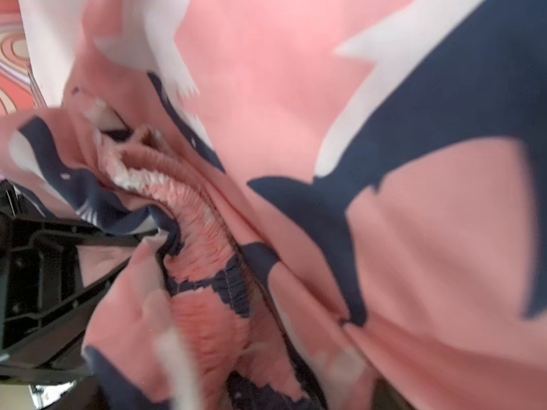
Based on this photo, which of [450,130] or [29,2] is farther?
[29,2]

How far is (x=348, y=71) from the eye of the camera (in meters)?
0.077

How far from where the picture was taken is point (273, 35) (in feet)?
0.290

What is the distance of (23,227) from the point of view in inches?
6.32

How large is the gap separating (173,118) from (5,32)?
2.015ft

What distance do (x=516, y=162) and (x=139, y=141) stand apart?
136 millimetres

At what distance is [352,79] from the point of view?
0.077m

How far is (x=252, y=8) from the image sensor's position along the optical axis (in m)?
0.090

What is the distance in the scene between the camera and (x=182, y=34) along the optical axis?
0.118 metres

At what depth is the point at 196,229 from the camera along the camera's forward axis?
0.124 meters

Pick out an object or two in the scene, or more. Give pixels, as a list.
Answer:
- blurred white cord (188,399)
- gathered elastic waistband (203,278)

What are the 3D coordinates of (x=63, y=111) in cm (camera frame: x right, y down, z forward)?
(-9.5, -3.9, 14.8)

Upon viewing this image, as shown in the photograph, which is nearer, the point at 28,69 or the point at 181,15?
the point at 181,15

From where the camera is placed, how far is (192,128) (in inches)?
5.14

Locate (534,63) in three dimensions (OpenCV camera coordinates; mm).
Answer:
(39, -20, 54)

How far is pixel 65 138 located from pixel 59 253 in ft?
0.186

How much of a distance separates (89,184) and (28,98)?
2.062 ft

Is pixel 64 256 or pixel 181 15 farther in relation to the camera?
pixel 64 256
